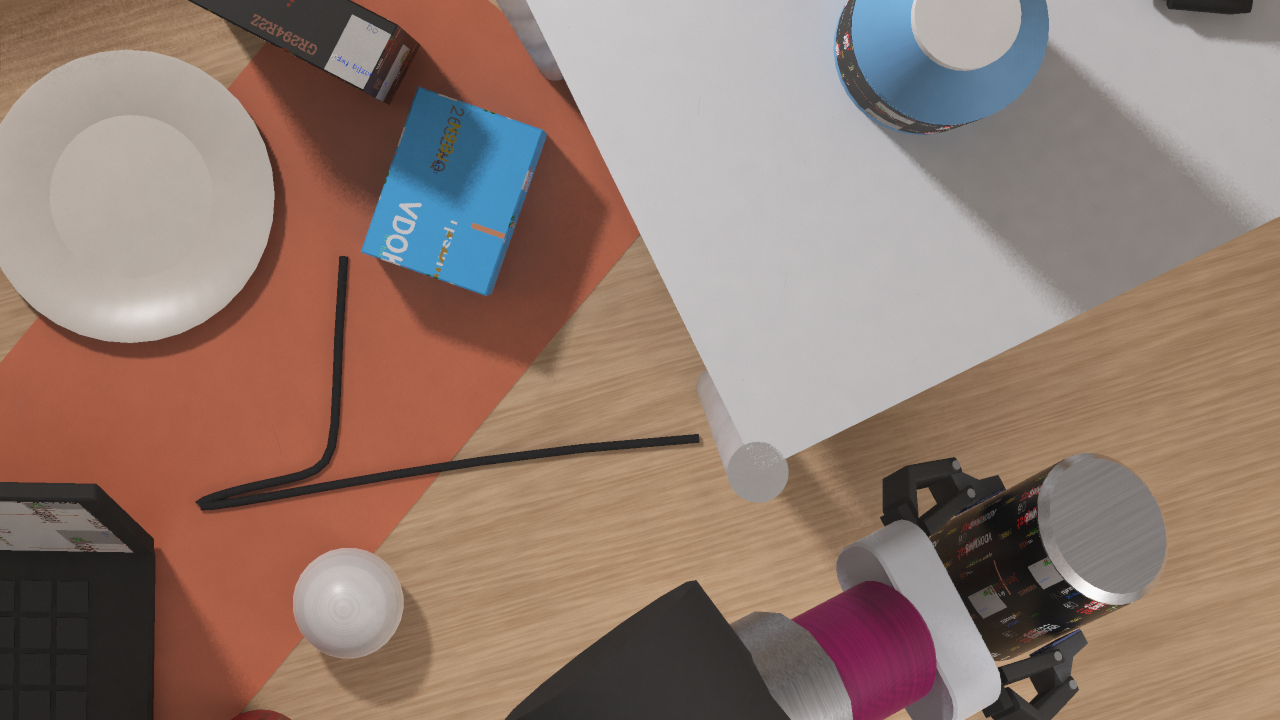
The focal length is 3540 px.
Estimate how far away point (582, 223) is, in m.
1.84
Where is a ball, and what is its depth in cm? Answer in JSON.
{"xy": [348, 603], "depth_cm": 179.0}
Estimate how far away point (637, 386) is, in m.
1.84
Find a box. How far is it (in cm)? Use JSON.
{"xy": [454, 191], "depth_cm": 176.7}
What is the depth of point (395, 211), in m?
1.77
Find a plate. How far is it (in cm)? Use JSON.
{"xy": [131, 196], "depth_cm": 183.6}
